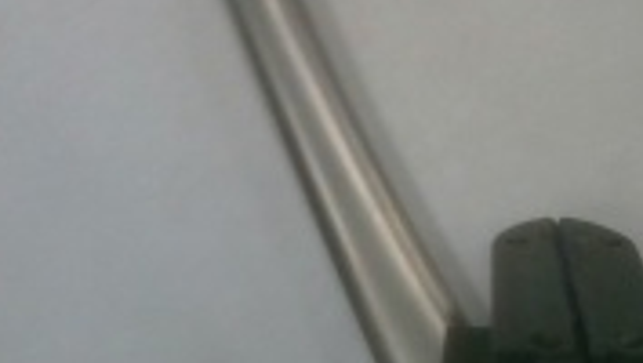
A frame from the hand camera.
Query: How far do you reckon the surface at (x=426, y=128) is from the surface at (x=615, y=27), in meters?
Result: 0.033 meters
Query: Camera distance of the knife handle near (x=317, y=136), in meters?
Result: 0.123 meters
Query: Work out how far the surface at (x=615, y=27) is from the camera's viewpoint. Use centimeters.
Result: 11.5 centimeters
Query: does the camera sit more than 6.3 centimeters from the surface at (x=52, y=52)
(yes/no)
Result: yes
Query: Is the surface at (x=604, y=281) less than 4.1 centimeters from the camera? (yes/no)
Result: no
